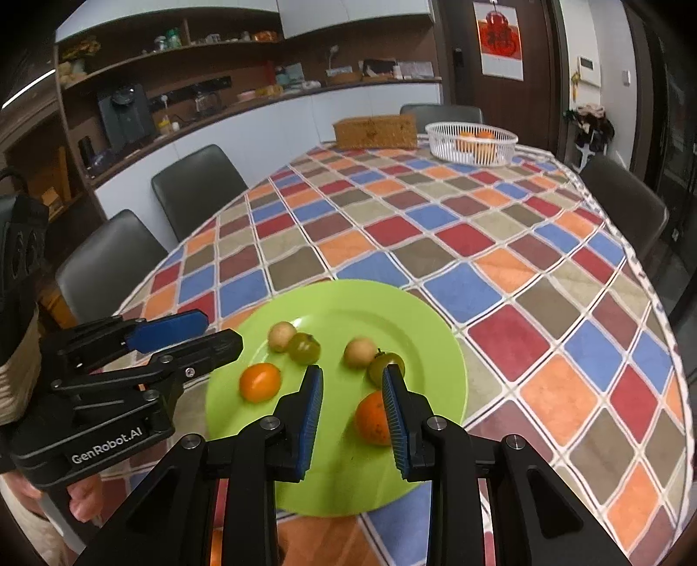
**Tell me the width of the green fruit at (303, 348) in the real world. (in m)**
0.029 m

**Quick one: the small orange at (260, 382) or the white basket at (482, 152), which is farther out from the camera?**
the white basket

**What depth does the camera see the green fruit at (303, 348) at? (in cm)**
22.2 cm

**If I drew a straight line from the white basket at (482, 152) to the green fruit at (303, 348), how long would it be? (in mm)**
608 mm

